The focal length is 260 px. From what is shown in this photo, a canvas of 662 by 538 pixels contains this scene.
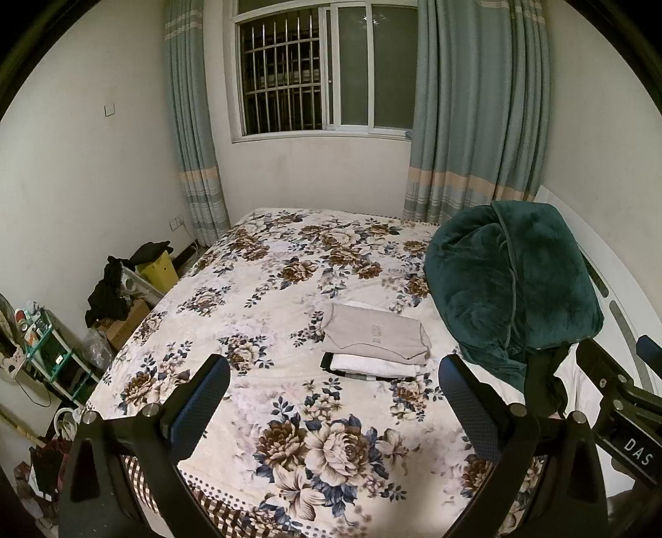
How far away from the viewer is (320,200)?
1814 mm

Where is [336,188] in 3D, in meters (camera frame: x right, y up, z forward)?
(0.028, 0.626, 1.727)

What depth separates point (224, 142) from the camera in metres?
1.673

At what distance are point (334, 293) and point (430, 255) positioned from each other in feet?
1.407

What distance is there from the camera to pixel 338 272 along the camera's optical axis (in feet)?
3.644

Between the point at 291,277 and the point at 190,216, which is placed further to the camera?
the point at 190,216

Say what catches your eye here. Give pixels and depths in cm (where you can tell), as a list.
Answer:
- barred window [323, 70]
- floral bed [290, 298]: 98.8 cm
- small shelf [46, 348]
- bunched dark green blanket [513, 290]: 76.8 cm

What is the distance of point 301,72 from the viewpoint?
1.382 meters

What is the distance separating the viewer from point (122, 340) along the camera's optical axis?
1030 mm

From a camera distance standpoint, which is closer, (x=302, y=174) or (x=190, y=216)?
(x=302, y=174)

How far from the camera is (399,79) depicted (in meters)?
1.212

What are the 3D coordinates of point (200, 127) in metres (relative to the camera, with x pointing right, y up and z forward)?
(-0.990, 1.120, 1.469)

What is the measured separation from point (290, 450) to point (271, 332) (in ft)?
1.372

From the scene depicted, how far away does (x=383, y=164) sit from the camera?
59.98 inches

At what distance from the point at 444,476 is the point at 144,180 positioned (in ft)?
7.827

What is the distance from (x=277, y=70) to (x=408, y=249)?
1624 mm

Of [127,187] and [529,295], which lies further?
[127,187]

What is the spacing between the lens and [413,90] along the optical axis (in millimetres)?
1236
